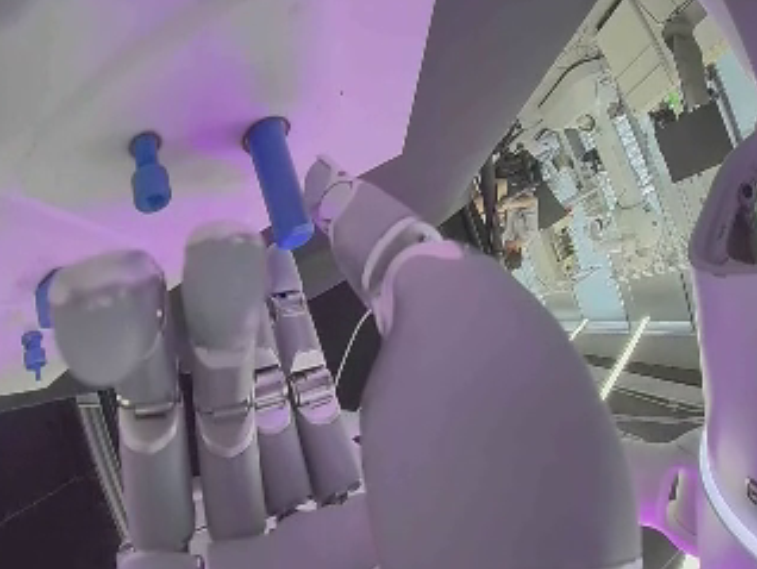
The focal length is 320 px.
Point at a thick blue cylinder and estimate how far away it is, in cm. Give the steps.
Pixel: (277, 179)
Endpoints: (262, 119), (295, 246)
Size in pixels = sqrt((295 - 262)^2 + (246 - 119)^2) = 131 px
Physical size: about 4.7 cm
Depth = focal length * physical size / size in pixels = 320 * 4.7 / 131 = 11.5 cm
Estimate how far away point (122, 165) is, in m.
0.093
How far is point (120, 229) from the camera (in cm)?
12.3
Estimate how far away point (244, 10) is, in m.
0.075
